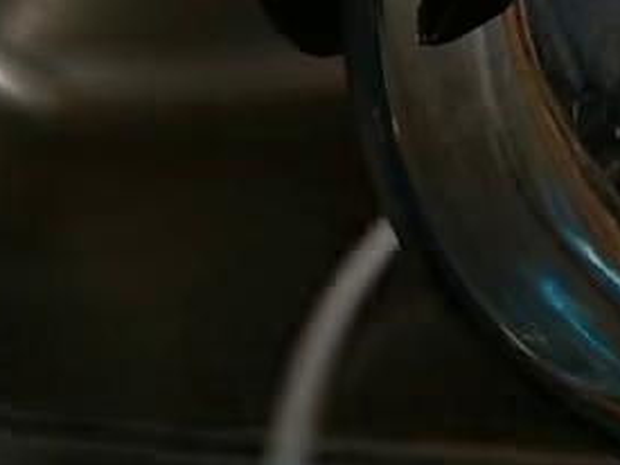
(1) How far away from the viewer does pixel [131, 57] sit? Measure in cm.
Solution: about 34 cm
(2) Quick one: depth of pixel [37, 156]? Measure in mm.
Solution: about 337 mm
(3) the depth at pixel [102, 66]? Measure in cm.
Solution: about 34 cm
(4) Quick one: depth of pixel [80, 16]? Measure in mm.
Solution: about 325 mm
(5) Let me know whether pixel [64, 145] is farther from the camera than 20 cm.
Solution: yep
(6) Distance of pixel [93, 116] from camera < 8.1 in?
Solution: nope
